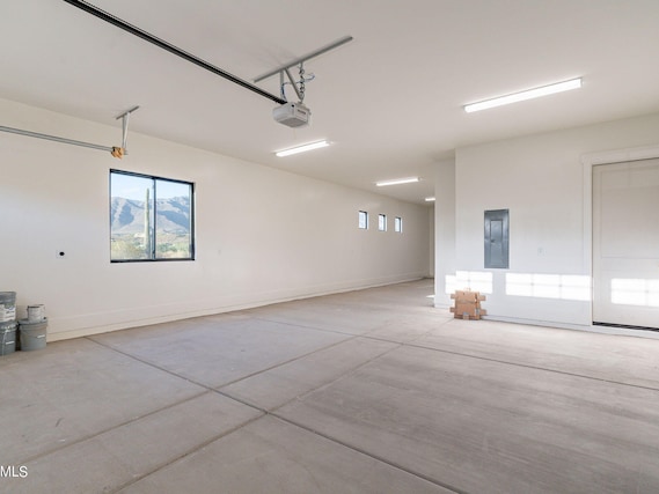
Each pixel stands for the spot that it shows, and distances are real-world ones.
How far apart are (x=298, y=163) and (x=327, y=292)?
13.0 feet

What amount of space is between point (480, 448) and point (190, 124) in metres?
5.62

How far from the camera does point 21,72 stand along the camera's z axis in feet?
12.2

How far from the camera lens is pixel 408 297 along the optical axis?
9.37 m

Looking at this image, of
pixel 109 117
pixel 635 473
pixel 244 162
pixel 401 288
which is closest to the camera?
pixel 635 473

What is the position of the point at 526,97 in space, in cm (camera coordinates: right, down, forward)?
(258, -197, 458)

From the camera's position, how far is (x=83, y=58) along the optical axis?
3471 mm

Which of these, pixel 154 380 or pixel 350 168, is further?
pixel 350 168

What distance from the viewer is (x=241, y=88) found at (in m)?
4.22

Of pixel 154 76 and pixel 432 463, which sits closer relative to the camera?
pixel 432 463

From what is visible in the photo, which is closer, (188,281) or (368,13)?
(368,13)

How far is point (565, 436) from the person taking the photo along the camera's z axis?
2.48 meters

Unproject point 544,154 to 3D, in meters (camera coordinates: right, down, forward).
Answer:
(3.75, -1.62, 6.09)

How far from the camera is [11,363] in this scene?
12.6 feet

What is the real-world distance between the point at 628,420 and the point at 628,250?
395cm

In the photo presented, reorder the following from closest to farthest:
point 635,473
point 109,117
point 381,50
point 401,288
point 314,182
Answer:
point 635,473 < point 381,50 < point 109,117 < point 314,182 < point 401,288

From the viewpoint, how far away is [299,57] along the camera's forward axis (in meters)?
3.55

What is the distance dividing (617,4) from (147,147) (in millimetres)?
6408

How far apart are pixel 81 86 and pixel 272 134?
2829mm

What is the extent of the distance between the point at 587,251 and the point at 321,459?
575 centimetres

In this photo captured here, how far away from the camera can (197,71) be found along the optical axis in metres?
3.80

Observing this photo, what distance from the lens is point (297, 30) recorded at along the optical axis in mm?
3112

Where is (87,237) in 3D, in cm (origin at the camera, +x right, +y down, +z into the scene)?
(-384, -15, 518)
